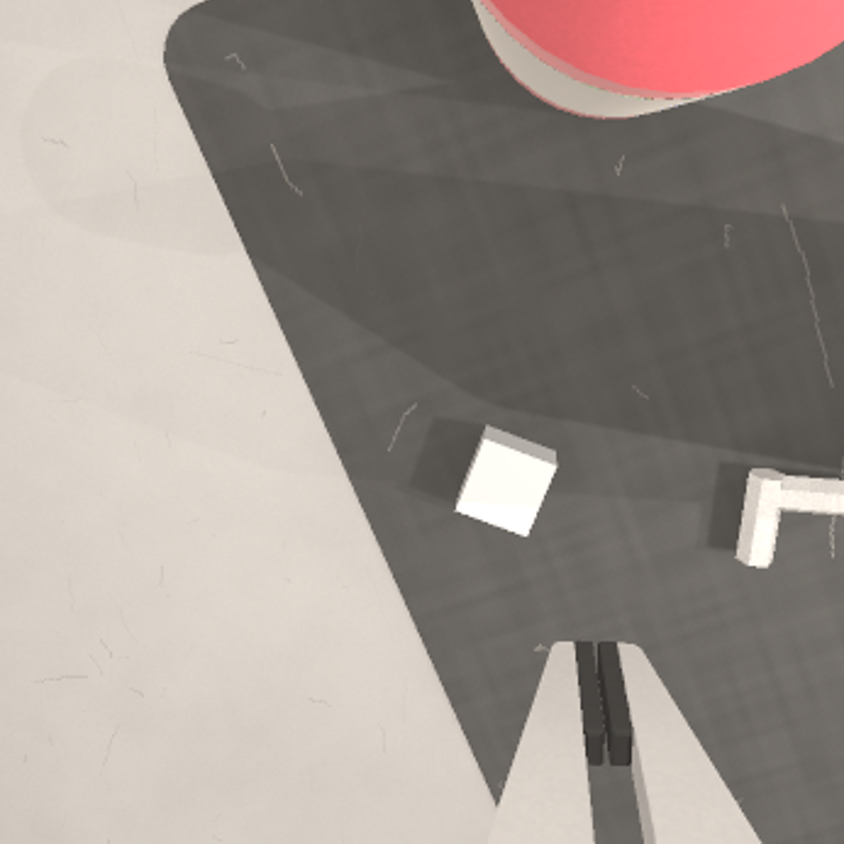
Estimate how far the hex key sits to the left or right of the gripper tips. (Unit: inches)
2.7 in right.
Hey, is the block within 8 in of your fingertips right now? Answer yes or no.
Yes.
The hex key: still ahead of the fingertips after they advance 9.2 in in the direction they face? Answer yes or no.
No.
